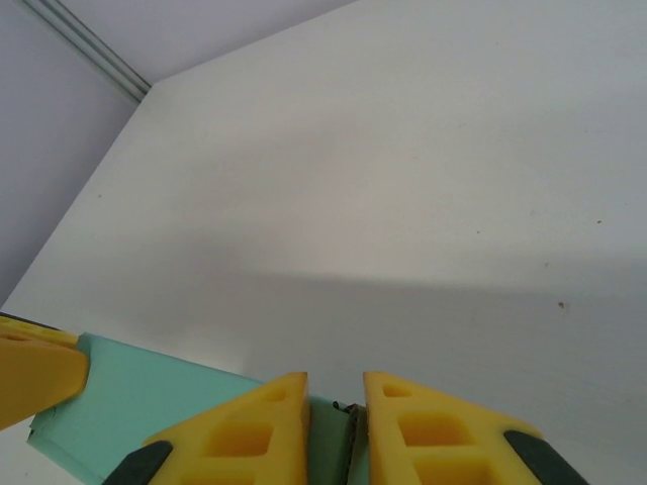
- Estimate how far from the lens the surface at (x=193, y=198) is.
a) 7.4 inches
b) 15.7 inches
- b
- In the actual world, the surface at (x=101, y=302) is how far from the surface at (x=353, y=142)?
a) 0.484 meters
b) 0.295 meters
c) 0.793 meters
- b
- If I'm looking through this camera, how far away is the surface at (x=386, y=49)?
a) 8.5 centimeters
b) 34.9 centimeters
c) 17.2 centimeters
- b
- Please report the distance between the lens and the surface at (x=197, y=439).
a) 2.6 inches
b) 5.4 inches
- a
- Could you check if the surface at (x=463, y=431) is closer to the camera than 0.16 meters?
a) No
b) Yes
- b
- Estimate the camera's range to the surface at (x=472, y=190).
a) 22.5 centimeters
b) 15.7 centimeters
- a
